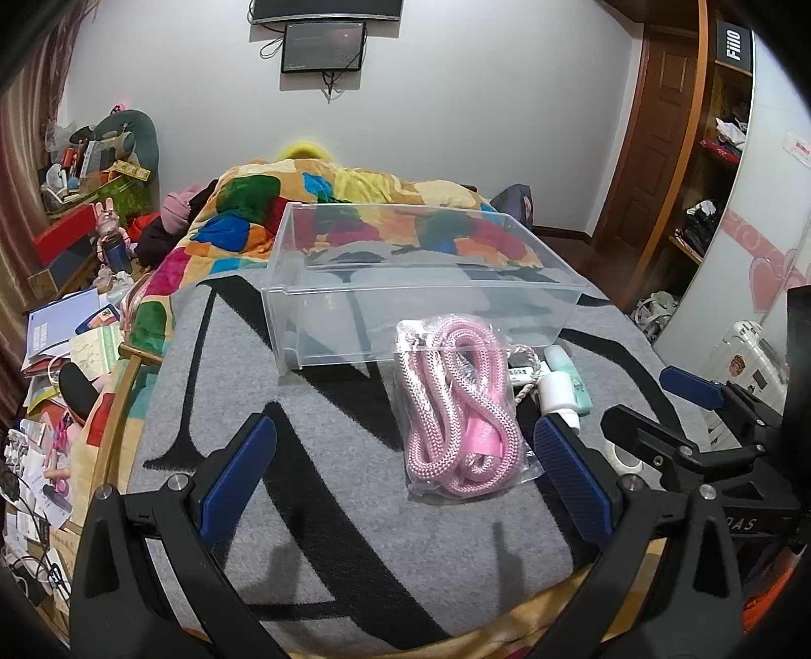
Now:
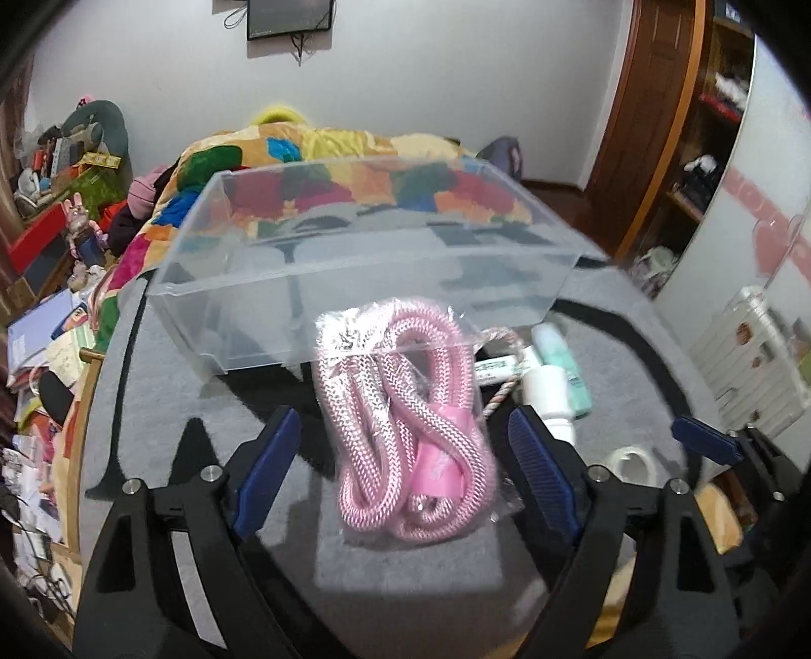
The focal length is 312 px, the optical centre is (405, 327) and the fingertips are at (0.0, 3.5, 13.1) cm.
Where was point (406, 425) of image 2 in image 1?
[460, 403]
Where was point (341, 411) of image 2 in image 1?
[414, 390]
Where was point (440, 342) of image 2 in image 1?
[484, 347]
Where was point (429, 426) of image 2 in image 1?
[479, 403]
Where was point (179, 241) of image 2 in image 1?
[277, 253]
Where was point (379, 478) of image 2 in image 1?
[442, 440]
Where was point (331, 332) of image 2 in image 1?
[406, 334]
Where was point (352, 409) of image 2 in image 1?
[422, 389]
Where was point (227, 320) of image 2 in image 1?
[302, 325]
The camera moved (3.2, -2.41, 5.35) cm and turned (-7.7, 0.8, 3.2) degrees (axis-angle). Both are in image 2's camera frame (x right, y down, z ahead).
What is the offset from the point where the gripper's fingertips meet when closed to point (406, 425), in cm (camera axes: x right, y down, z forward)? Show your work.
Same point in image 1: (460, 403)
Lens distortion: small
With the camera's turn undone = (460, 403) rotated by (7.7, -0.8, -3.2) degrees = (457, 357)
Parallax in y = 357 - 425 = -68 px
Pixels from centre = 357 - 327 = 30 px
Depth = (focal length * move down - pixels from centre * move ahead) / parallax = (312 * (-2.41) - 30 * 5.35) / (-68) = (-751.92 - 160.5) / (-68) = -912.42 / (-68) = 13.4 cm
Right of the camera = (x - centre x) * depth / focal length = (406 - 405) * 13.4 / 312 = 0.0 cm
Down from the camera = (y - centre y) * depth / focal length = (425 - 327) * 13.4 / 312 = 4.2 cm
Offset = (right, down, depth) - fingertips = (0.0, 4.2, 13.4) - (0.0, 3.5, 13.1) = (0.0, 0.7, 0.3) cm
Between the fingers? yes
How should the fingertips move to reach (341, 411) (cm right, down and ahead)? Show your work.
Same point in image 1: (414, 390)
Lens distortion: small
With the camera's turn undone = (414, 390) rotated by (7.7, -0.8, -3.2) degrees = (412, 347)
Parallax in x = 412 - 341 = 71 px
Pixels from centre = 412 - 405 = 7 px
Depth = (focal length * move right - pixels from centre * move ahead) / parallax = (312 * 3.2 - 7 * 5.35) / 71 = (998.4 - 37.45) / 71 = 960.95 / 71 = 13.5 cm
Right of the camera ~ -2.9 cm
Down from the camera ~ 3.8 cm
Offset = (right, down, depth) - fingertips = (-2.9, 3.8, 13.5) - (0.0, 3.5, 13.1) = (-2.9, 0.3, 0.4) cm
Between the fingers? maybe
